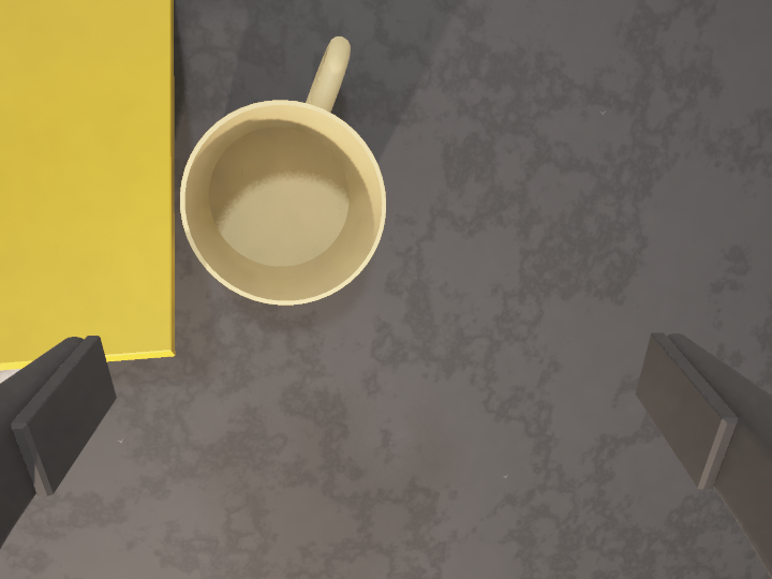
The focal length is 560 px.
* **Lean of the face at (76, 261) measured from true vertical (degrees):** 58 degrees
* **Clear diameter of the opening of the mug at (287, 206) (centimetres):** 8 cm
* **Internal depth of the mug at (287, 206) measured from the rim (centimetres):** 7 cm
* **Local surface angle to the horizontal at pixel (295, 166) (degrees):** 0 degrees
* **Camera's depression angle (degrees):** 73 degrees
